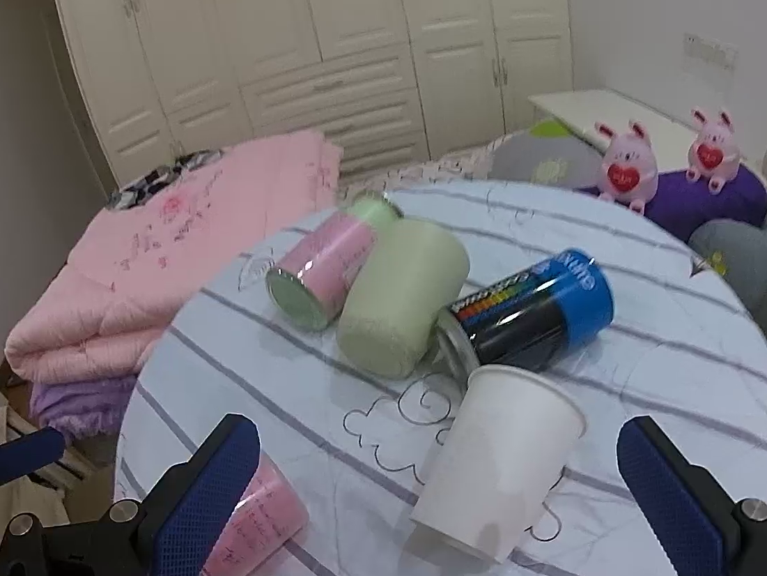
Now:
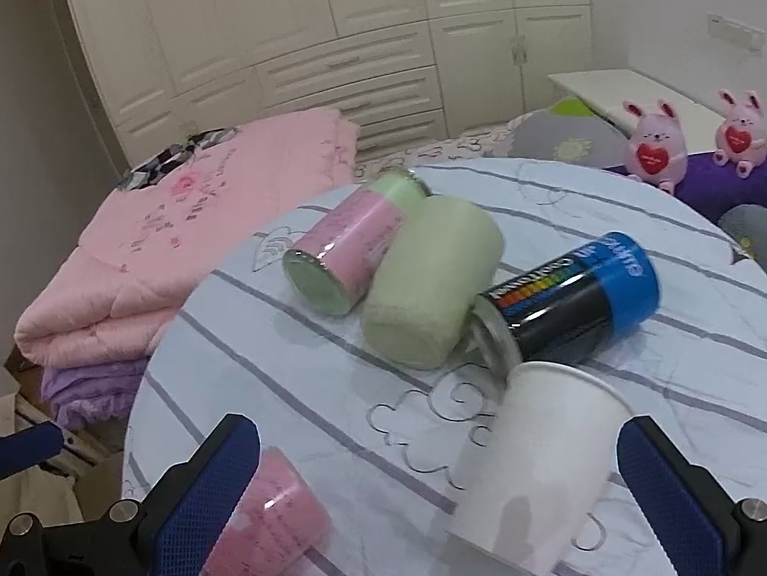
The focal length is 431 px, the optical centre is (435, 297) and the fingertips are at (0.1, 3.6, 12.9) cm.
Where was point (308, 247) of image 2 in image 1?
[289, 266]
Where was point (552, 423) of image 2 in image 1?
[507, 424]
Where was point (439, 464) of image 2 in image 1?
[407, 463]
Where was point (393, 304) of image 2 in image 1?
[366, 318]
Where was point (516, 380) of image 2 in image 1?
[473, 385]
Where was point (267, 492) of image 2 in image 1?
[253, 489]
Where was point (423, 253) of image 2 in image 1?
[394, 271]
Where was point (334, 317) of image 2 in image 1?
[312, 331]
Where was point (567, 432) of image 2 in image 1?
[522, 432]
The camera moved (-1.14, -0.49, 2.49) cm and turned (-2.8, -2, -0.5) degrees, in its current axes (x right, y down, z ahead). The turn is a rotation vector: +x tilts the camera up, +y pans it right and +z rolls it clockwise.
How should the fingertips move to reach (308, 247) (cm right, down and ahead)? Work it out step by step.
Same point in image 1: (289, 266)
Lens distortion: small
With the camera's turn undone = (289, 266) rotated by (2.8, 2, 0.5) degrees = (305, 244)
Disparity in x = 305 − 308 = -3 px, too small to triangulate
Depth ≈ 30.3 cm
Right of the camera ≈ -9.3 cm
Down from the camera ≈ -3.7 cm
Offset = (right, down, depth) − fingertips = (-9.3, -3.7, 30.3) − (0.1, 3.6, 12.9) = (-9.4, -7.3, 17.4) cm
Between the fingers? no
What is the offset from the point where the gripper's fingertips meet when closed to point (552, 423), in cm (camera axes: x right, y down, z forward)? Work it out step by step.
Same point in image 1: (507, 424)
Lens distortion: too large to triangulate
Depth ≈ 17.4 cm
Right of the camera ≈ 5.0 cm
Down from the camera ≈ 5.4 cm
Offset = (right, down, depth) − fingertips = (5.0, 5.4, 17.4) − (0.1, 3.6, 12.9) = (4.9, 1.8, 4.5) cm
Between the fingers? no
